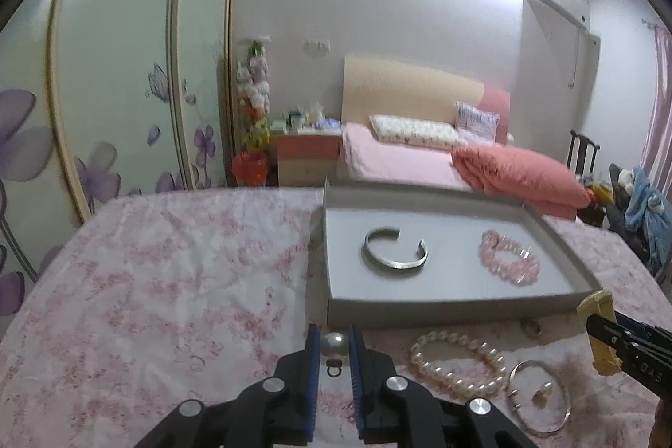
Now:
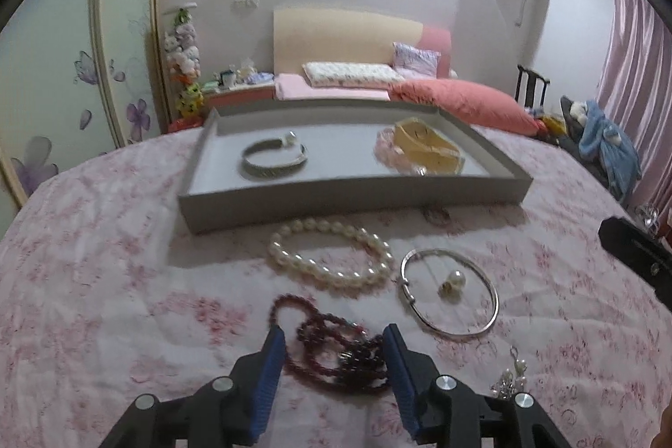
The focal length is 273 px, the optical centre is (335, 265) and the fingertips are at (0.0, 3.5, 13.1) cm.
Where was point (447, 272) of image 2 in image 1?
[539, 382]
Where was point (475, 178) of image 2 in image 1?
[563, 296]
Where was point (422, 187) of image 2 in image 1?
[525, 306]
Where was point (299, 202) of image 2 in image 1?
[437, 315]
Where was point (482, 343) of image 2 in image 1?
[556, 438]
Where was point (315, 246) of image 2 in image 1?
[447, 357]
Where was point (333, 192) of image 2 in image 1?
[463, 310]
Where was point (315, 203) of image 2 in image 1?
[446, 316]
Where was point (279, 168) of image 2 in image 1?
[406, 269]
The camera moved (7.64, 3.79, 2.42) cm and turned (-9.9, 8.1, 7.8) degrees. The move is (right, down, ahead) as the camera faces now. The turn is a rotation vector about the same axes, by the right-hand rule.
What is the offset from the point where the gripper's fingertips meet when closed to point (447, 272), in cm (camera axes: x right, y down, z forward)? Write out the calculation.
Match in image 1: (539, 382)
Lens distortion: too large to triangulate
Estimated depth ≈ 17.5 cm
Right of the camera ≈ 7.6 cm
Down from the camera ≈ 0.4 cm
From the fingertips = (right, down, depth) - fingertips = (7.6, 0.4, 17.5) - (0.0, 3.5, 13.1) = (7.6, -3.1, 4.4) cm
Between the fingers? no
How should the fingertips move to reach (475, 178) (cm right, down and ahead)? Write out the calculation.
Match in image 1: (563, 296)
Lens distortion: too large to triangulate
Estimated depth ≈ 20.0 cm
Right of the camera ≈ 11.8 cm
Down from the camera ≈ -7.3 cm
From the fingertips = (right, down, depth) - fingertips = (11.8, -7.3, 20.0) - (0.0, 3.5, 13.1) = (11.8, -10.8, 6.9) cm
Between the fingers? no
